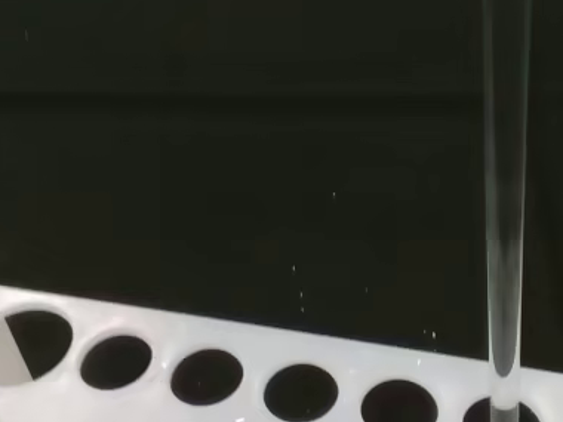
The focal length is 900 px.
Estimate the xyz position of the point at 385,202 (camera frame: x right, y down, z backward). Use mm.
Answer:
(51, -4, -441)

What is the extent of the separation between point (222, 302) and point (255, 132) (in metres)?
0.118

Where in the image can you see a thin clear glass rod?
(505, 172)

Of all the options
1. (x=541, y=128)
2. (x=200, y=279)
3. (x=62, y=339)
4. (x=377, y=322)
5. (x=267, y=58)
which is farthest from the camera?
(x=267, y=58)

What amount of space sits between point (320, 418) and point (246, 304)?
151 millimetres

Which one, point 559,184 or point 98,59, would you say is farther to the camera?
point 98,59

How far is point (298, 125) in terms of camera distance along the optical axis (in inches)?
19.23

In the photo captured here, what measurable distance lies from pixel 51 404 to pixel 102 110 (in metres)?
0.272

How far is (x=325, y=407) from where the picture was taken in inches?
10.89

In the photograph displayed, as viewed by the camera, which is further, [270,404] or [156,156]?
[156,156]

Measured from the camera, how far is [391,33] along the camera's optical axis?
54.3cm

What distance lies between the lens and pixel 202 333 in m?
0.277

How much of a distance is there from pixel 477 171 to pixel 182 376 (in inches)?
9.05

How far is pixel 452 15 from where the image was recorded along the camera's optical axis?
1.810 feet

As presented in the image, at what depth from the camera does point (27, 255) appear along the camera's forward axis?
0.433 meters

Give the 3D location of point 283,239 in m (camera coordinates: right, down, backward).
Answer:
(0.001, 0.013, -0.428)

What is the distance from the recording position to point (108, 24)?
570 mm

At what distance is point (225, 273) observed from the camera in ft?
1.361
